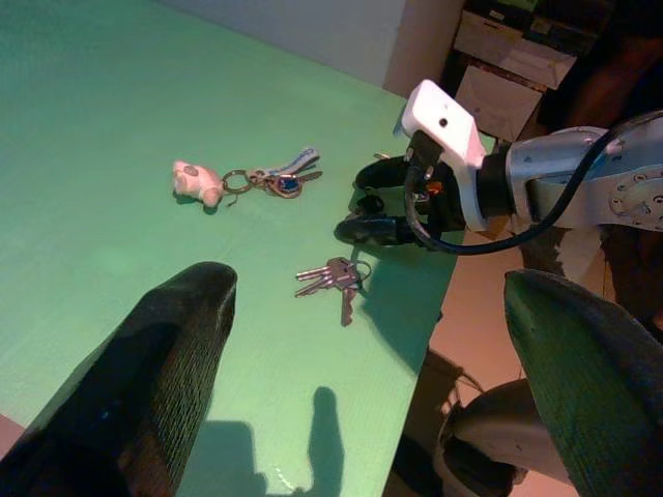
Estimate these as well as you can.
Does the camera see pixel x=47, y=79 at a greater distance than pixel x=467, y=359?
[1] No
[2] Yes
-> [1]
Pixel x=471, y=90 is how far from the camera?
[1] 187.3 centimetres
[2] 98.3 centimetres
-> [2]
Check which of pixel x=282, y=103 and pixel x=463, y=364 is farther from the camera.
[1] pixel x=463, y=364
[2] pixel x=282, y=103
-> [1]
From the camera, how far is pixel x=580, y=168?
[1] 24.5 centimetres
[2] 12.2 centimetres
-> [1]
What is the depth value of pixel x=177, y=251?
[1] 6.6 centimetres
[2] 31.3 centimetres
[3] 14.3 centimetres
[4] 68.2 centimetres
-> [2]
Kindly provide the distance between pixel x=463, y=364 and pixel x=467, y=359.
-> 1.6 centimetres.
